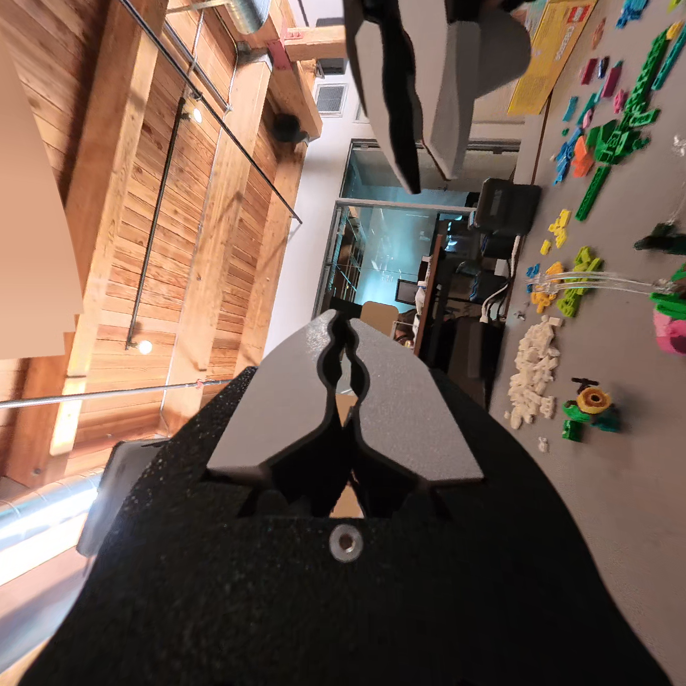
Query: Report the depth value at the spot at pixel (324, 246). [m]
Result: 4.338m
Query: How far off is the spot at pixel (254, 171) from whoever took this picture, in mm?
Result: 3935mm
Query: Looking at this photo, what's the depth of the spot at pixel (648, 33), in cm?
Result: 25.6cm
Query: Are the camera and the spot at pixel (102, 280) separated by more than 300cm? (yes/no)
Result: No
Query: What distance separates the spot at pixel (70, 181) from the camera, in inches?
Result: 82.1in
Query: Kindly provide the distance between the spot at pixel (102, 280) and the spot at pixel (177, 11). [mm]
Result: 2315mm
